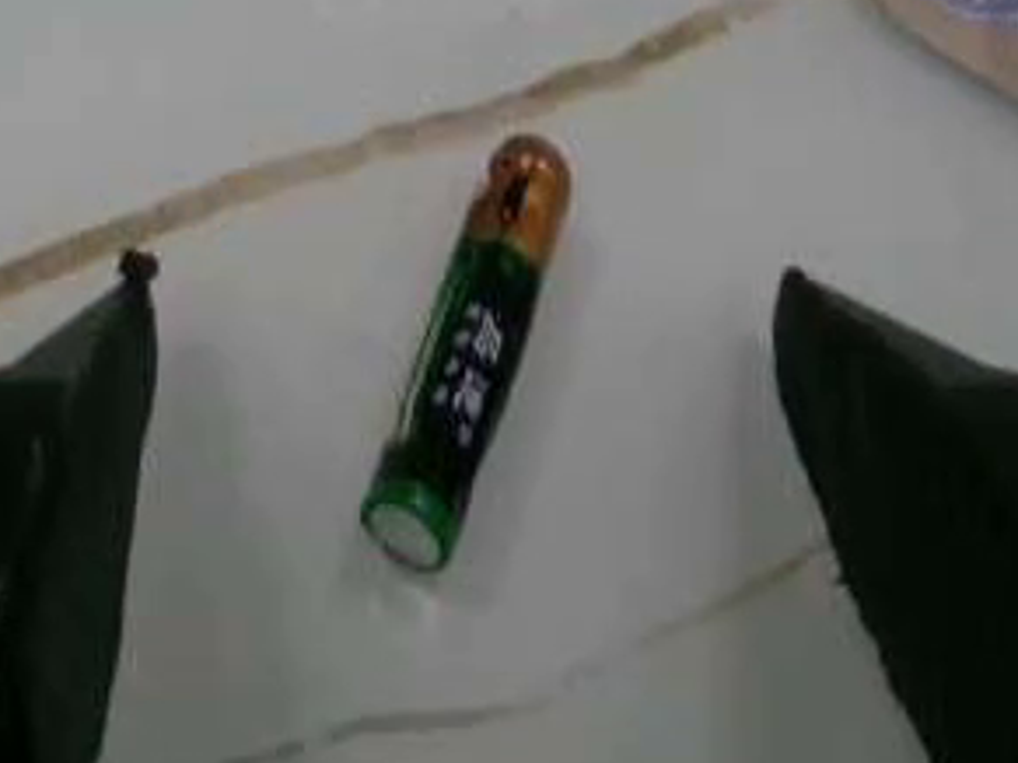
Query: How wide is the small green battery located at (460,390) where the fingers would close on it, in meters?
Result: 0.011 meters
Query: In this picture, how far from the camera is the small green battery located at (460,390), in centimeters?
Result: 11.9 centimeters
